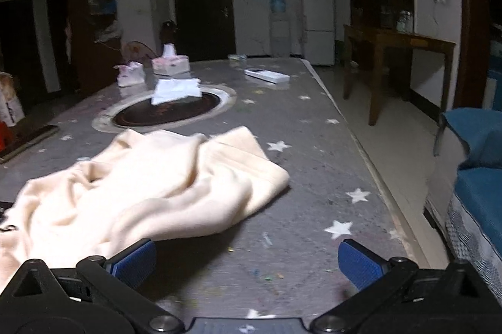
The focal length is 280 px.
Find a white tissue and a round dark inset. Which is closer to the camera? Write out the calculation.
White tissue: at (169, 89), depth: about 67.7 cm
Round dark inset: at (140, 113), depth: about 55.8 cm
Depths: 55.8 < 67.7
Closer: round dark inset
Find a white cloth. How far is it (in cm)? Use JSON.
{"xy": [156, 185], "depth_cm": 24.8}
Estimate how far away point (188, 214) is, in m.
0.196
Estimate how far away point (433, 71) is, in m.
2.100
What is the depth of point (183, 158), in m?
0.274
